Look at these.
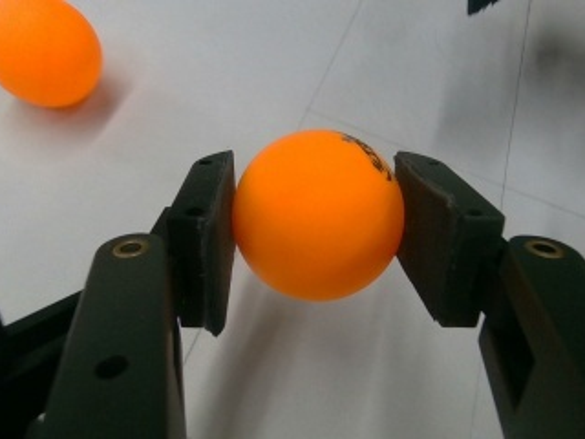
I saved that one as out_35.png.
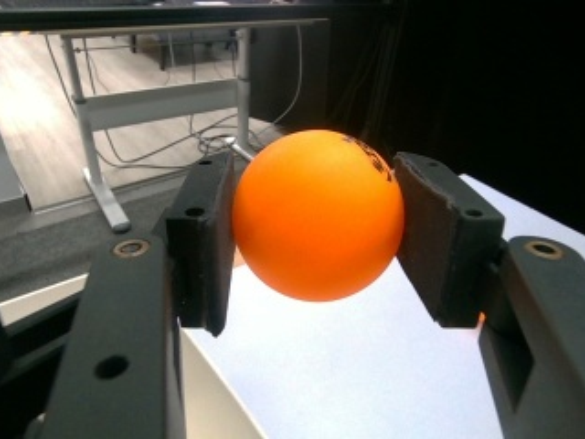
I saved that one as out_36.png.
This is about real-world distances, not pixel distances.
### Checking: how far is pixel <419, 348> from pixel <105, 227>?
148.9 cm

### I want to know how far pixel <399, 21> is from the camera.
145.1 cm

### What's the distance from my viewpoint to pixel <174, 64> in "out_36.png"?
357.8 cm

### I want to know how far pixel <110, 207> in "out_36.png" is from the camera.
162.3 cm

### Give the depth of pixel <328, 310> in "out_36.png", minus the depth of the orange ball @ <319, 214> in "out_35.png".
35.4 cm

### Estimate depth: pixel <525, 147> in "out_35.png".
18.7 cm

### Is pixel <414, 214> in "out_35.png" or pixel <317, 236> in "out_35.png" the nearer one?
Pixel <317, 236> in "out_35.png"

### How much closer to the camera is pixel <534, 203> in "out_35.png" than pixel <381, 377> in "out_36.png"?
19.1 cm

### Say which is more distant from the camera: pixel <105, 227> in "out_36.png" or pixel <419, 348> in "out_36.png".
Pixel <105, 227> in "out_36.png"

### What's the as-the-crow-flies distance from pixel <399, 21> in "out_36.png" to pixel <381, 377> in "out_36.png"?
142.9 cm

